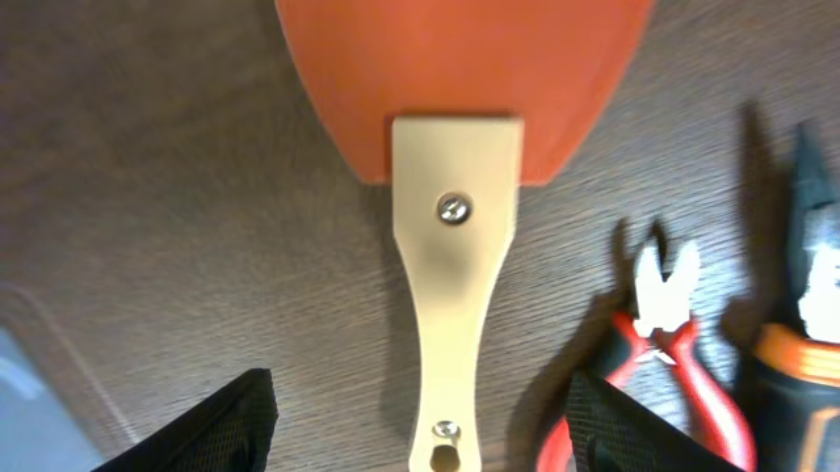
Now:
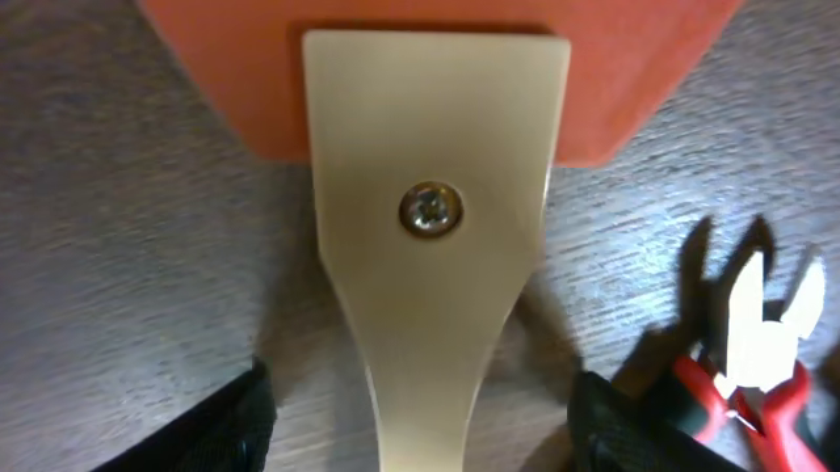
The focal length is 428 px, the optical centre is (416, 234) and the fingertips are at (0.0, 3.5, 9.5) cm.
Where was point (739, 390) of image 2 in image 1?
[655, 330]
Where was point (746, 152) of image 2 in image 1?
[641, 179]
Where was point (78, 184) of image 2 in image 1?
[252, 198]
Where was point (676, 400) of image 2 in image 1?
[614, 341]
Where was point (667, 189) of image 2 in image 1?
[596, 201]
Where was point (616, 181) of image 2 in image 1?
[564, 196]
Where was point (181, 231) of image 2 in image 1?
[306, 226]
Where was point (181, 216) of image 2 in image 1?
[307, 218]
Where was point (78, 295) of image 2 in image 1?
[236, 269]
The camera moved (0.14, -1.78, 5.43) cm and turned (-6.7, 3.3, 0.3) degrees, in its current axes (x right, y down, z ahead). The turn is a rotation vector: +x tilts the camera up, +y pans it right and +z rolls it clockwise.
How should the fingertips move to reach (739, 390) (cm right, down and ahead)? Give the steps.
In image 1: (655, 330)
Lens distortion: small
Without the rotation = (655, 330) rotated by (6.7, -3.3, -0.3) degrees = (620, 275)
Parallax in x = 620 - 739 = -119 px
Pixels from centre = 620 - 416 = 204 px
Depth = (focal length * move right - pixels from centre * move ahead) / parallax = (428 * 0.14 - 204 * 5.43) / (-119) = (59.92 - 1107.72) / (-119) = -1047.8 / (-119) = 8.8 cm
Right of the camera ≈ 6.8 cm
Down from the camera ≈ 3.3 cm
Offset = (right, down, depth) - fingertips = (6.8, 3.3, 8.8) - (0.0, 3.5, 9.5) = (6.8, -0.2, -0.7) cm
Between the fingers? no
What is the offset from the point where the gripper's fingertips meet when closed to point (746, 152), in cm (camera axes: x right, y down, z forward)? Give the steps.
In image 1: (641, 179)
Lens distortion: small
Without the rotation = (641, 179) rotated by (6.7, -3.3, -0.3) degrees = (615, 128)
Parallax in x = 615 - 746 = -131 px
Pixels from centre = 615 - 416 = 199 px
Depth = (focal length * move right - pixels from centre * move ahead) / parallax = (428 * 0.14 - 199 * 5.43) / (-131) = (59.92 - 1080.57) / (-131) = -1020.65 / (-131) = 7.8 cm
Right of the camera = (x - centre x) * depth / focal length = (746 - 416) * 7.8 / 428 = 6.0 cm
Down from the camera = (y - centre y) * depth / focal length = (152 - 234) * 7.8 / 428 = -1.5 cm
Offset = (right, down, depth) - fingertips = (6.0, -1.5, 7.8) - (0.0, 3.5, 9.5) = (6.0, -5.0, -1.7) cm
Between the fingers? no
